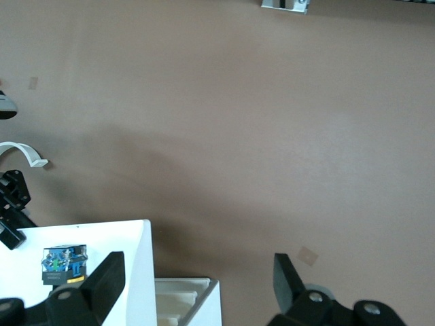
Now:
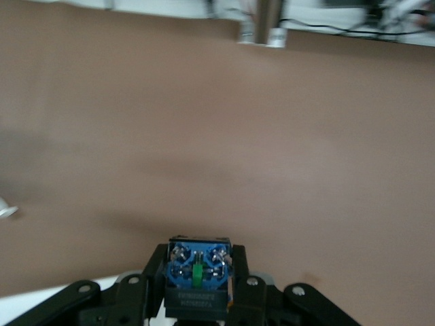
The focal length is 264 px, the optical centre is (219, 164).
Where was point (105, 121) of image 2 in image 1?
[125, 85]
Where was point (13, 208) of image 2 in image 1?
[44, 160]
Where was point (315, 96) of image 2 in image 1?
[336, 66]
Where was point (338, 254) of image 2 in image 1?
[341, 233]
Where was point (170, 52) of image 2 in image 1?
[191, 17]
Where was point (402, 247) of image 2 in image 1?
[412, 234]
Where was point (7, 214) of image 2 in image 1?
[41, 164]
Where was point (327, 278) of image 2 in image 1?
[325, 255]
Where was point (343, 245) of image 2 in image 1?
[347, 225]
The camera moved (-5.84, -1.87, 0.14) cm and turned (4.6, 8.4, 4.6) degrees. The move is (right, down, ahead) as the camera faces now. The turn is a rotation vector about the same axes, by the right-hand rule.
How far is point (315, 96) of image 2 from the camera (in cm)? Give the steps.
Match in image 1: (336, 66)
Lens distortion: small
With the camera's turn undone = (336, 66) rotated by (-4.6, -8.4, -4.6) degrees = (283, 87)
Shift in x = 283 − 315 = -32 px
Pixels from centre = 283 − 219 = 64 px
Depth = (focal length × move right − pixels from centre × move ahead) / shift = (264 × (-5.84) − 64 × 0.14) / (-32) = (-1541.76 − 8.96) / (-32) = -1550.72 / (-32) = 48.5 cm
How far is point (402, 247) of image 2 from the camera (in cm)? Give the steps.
Match in image 1: (412, 234)
Lens distortion: small
With the camera's turn undone = (412, 234) rotated by (-4.6, -8.4, -4.6) degrees = (367, 236)
Shift in x = 367 − 402 = -35 px
Pixels from centre = 367 − 219 = 148 px
Depth = (focal length × move right − pixels from centre × move ahead) / shift = (264 × (-5.84) − 148 × 0.14) / (-35) = (-1541.76 − 20.72) / (-35) = -1562.48 / (-35) = 44.6 cm
